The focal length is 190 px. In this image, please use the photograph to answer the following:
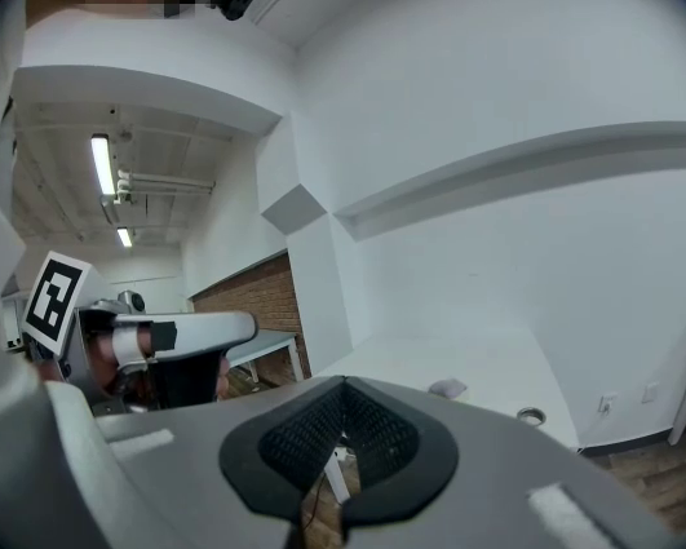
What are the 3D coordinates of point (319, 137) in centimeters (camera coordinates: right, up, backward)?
(-13.5, 80.4, -101.7)

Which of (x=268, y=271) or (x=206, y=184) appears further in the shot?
(x=206, y=184)

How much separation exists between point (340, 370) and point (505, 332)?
723mm

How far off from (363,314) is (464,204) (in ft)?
2.412

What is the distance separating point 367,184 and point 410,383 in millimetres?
827

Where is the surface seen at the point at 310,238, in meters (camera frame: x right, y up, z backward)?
(-0.182, 0.205, -1.088)

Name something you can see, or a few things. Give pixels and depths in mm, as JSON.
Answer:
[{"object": "soap", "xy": [451, 386], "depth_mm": 407}]

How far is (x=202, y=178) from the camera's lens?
2403 millimetres

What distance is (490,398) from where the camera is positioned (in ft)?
1.216

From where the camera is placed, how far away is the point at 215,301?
3102 millimetres

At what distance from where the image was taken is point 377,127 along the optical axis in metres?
0.790

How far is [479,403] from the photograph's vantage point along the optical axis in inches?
14.39

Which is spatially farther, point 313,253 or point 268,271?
point 268,271

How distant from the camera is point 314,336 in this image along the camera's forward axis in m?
1.133

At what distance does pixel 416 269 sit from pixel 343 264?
369 millimetres

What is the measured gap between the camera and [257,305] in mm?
2045

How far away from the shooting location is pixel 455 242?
2.587 feet

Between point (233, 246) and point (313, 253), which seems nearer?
point (313, 253)
